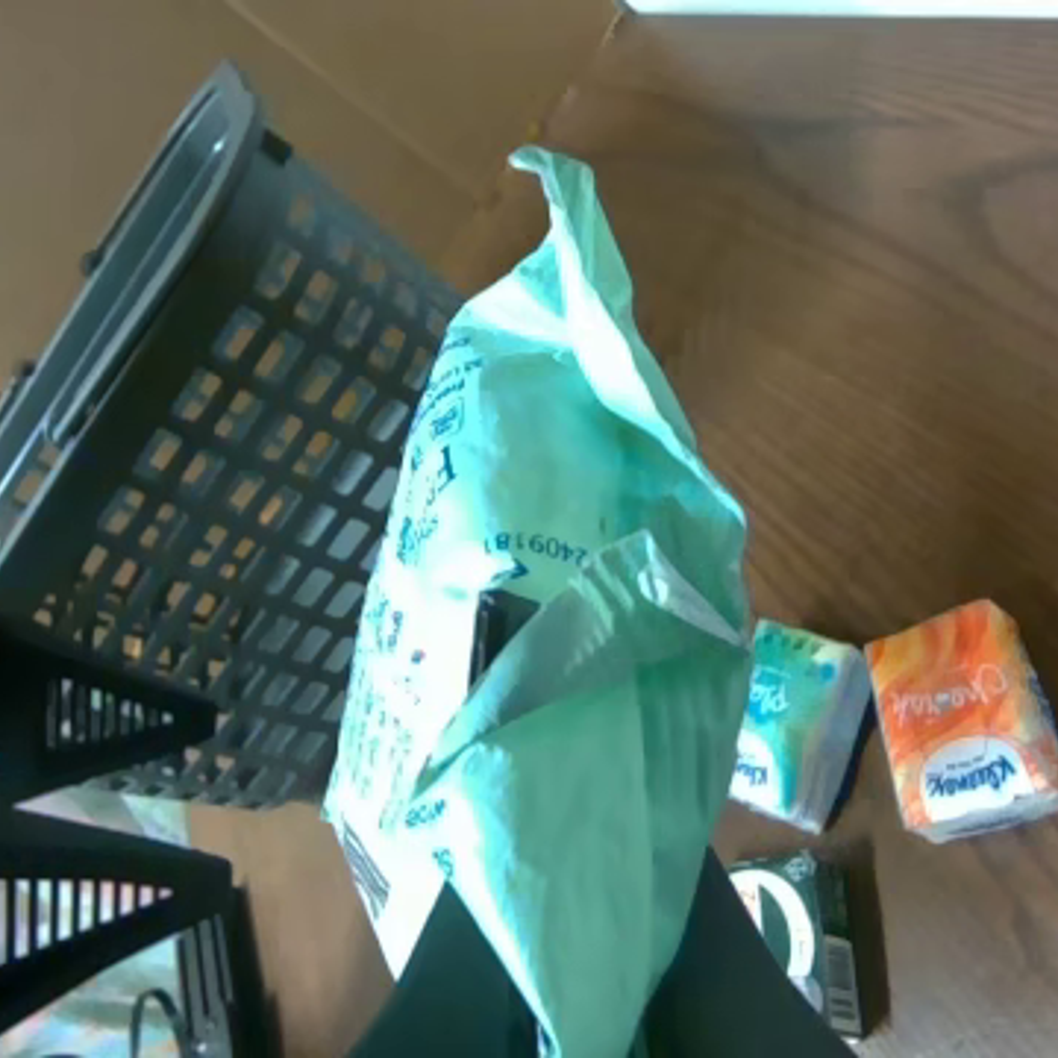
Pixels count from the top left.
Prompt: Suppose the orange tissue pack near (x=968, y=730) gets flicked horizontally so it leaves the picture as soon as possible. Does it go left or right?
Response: right

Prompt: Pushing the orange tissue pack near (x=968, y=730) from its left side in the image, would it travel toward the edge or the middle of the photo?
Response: the edge

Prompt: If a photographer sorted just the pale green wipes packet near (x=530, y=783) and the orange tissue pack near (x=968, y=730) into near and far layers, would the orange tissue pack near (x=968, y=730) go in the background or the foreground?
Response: the background

